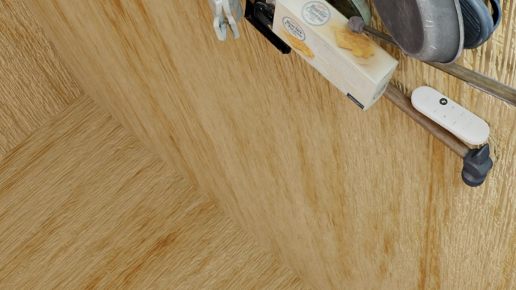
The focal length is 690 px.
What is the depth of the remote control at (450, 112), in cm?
106.3
